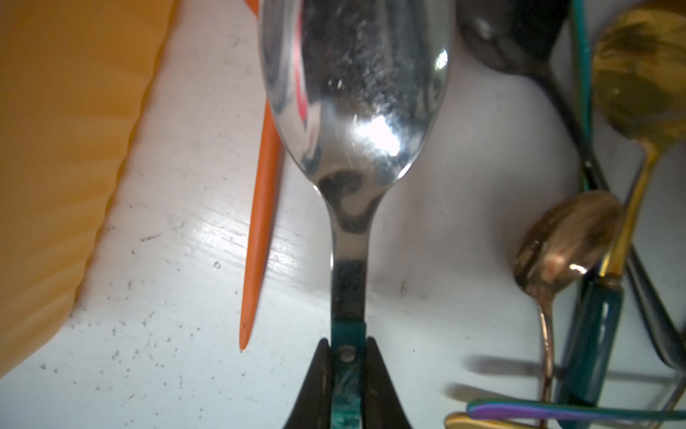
Which is closer: point 169,228, the spoon seen at 352,92?
The spoon seen at 352,92
Please tell me the depth of point 583,82 as seen from the camera.
0.087 m
What distance is point 609,324 from the camera at?
0.105 m
What's the depth of point 526,401 in this frame?
0.114 m
From the camera, how far is point 202,168?
0.100 m
